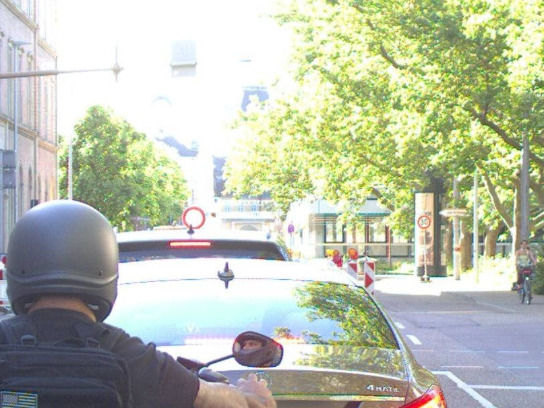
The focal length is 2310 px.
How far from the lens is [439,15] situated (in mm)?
70259

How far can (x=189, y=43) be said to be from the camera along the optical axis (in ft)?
171

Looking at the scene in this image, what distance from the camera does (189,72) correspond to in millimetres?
52000

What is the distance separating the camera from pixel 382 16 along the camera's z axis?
7534 centimetres

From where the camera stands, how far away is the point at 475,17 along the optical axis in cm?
6929

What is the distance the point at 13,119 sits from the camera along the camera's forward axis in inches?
2985

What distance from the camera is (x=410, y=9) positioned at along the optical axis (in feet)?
250

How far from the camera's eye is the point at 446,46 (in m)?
70.7
